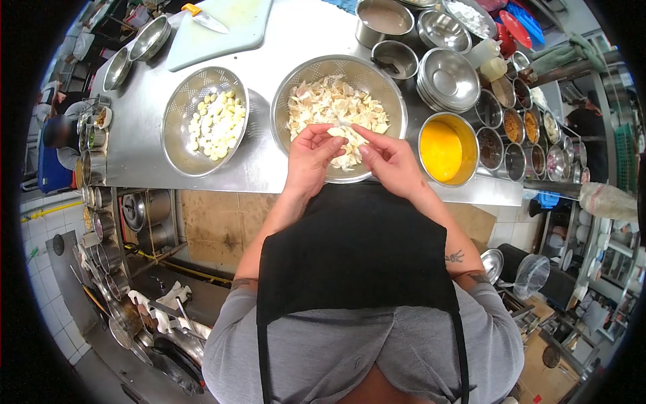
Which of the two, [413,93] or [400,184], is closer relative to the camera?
[400,184]

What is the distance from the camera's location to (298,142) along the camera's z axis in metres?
0.345

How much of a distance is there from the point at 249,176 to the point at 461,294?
0.530 meters

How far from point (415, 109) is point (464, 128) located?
0.500ft

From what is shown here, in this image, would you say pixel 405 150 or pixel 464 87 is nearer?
pixel 405 150

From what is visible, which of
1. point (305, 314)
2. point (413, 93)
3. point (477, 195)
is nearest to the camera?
point (305, 314)

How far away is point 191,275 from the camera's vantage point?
3.778 feet

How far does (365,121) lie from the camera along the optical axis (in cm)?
47.2

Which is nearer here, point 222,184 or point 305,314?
point 305,314

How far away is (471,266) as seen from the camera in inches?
12.50

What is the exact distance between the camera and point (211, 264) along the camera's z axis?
1.326 m

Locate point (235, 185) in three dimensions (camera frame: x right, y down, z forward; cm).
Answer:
(-28.1, -3.7, 51.8)

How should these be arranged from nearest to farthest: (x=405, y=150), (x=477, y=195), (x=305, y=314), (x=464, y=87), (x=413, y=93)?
(x=305, y=314)
(x=405, y=150)
(x=464, y=87)
(x=413, y=93)
(x=477, y=195)

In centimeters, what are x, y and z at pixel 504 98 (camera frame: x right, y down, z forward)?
(54.1, -32.6, 44.8)

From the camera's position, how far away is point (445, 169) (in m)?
0.485

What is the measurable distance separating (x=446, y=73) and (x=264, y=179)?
1.850 feet

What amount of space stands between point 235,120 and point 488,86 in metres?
0.712

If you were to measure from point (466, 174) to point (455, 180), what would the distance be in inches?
1.33

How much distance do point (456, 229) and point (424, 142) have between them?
253mm

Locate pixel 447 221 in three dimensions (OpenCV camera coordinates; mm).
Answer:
(189, 38, 323)

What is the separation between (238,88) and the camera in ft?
1.491

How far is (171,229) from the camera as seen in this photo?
1.135 metres

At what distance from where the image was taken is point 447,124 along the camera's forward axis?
0.459 m
